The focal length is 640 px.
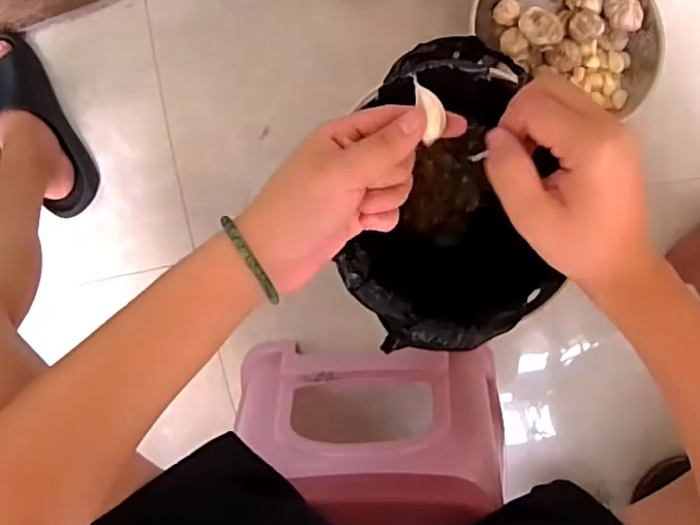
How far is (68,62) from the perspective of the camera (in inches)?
30.88

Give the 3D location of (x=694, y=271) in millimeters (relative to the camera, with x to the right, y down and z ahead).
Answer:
(417, 7, 691)

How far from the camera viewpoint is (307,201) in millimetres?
339

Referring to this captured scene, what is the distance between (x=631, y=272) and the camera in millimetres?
314

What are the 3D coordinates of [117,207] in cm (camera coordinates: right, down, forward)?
(-31.2, -7.6, 81.4)

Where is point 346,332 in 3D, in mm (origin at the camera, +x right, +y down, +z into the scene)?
(-4, 92, 834)

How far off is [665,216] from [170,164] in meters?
0.655

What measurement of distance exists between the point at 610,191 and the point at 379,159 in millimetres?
124

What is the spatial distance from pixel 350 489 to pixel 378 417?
0.900ft

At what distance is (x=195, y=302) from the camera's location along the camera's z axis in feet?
1.157

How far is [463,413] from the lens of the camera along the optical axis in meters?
0.661

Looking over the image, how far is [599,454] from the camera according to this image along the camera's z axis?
36.99 inches

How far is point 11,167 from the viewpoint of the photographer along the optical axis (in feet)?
2.095

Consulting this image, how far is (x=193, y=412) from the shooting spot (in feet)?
2.748

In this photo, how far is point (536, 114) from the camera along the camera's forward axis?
32.2 cm
